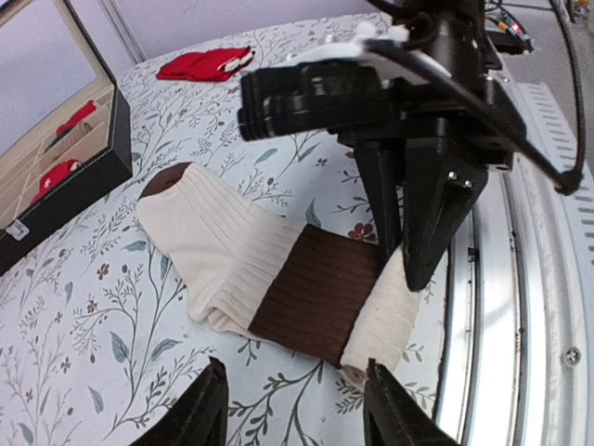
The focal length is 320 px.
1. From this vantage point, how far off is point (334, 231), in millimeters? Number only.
212
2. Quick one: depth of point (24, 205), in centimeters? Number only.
31.1
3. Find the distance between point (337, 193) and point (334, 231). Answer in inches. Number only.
1.3
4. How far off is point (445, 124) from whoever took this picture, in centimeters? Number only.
12.6
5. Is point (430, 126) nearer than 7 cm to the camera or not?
No.
